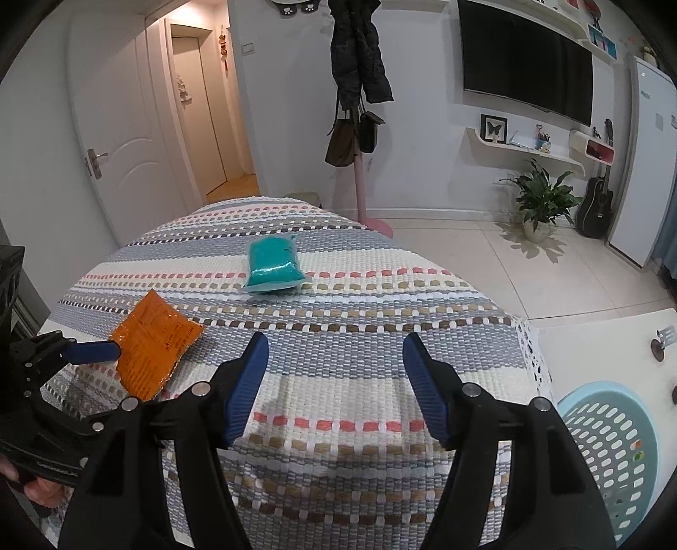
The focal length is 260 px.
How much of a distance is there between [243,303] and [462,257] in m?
1.396

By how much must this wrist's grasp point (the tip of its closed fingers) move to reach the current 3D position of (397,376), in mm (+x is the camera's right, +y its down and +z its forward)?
(35, 25, 19)

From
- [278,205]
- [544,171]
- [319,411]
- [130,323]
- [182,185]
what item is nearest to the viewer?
[319,411]

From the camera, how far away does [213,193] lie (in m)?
2.611

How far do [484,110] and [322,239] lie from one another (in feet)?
5.238

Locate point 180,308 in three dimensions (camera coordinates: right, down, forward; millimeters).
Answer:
(-143, 31, 205)

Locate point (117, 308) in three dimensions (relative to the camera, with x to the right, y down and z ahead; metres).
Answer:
(-0.242, 0.037, 0.208)

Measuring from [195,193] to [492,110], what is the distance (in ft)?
7.982

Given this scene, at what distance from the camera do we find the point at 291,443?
12.1 centimetres

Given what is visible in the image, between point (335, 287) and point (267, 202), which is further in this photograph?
point (267, 202)

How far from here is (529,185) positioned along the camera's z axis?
1219 mm

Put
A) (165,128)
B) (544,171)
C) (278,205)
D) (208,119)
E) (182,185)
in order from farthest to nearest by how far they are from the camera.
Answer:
(208,119)
(182,185)
(165,128)
(544,171)
(278,205)

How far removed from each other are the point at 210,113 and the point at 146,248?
306.3 centimetres

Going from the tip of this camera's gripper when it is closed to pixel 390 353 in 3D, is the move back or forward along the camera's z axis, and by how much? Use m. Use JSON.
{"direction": "forward", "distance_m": 0.032}

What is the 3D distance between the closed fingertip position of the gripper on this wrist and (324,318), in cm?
5.9

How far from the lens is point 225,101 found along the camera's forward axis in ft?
7.706

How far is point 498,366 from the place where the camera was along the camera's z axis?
13.9 centimetres

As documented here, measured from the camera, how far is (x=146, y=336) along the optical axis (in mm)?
165

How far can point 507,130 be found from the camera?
120.3 centimetres

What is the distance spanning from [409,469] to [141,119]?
2120 mm

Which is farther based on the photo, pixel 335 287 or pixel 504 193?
pixel 504 193

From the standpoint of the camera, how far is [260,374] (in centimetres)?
10.2

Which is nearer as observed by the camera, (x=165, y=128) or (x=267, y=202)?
(x=267, y=202)

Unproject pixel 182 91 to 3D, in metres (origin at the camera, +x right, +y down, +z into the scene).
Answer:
(-1.582, -1.861, 1.793)

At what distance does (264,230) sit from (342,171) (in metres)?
1.421

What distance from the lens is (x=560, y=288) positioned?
1.067 m

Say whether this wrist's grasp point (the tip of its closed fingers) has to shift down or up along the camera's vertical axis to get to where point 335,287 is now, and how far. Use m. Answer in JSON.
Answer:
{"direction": "up", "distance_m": 0.027}
